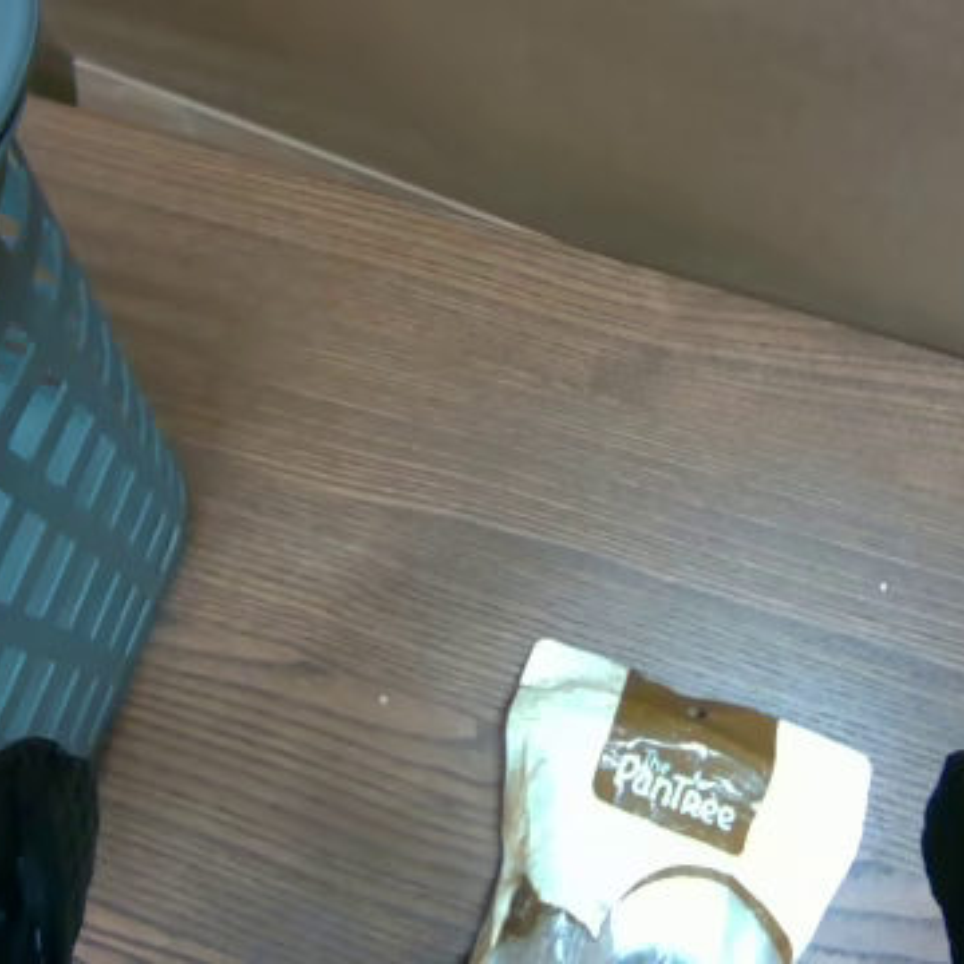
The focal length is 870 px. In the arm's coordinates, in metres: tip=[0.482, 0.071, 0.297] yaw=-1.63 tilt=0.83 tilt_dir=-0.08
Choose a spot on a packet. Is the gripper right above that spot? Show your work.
Packet: at (686, 804)
Going straight down, the gripper lands at: (473, 820)
Offset right in the picture ≈ 0.088 m
Offset up in the picture ≈ 0.006 m
Picture right, in the arm's axes = (cos(yaw), sin(yaw)) = (cos(-1.63), sin(-1.63)) = (-0.059, -0.998)
Picture up, in the arm's axes = (-sin(yaw), cos(yaw)) = (0.998, -0.059)
Move = offset right × picture right + offset up × picture up = 0.088 × (-0.059, -0.998) + 0.006 × (0.998, -0.059) = (0.001, -0.088) m
New position = tip + move = (0.482, 0.071) + (0.001, -0.088) = (0.483, -0.017) m
Distance to move = √(0.001² + (-0.088)²) = 0.088 m
Lined up (within 0.02 m)? 0.088 ≥ 0.02, so no
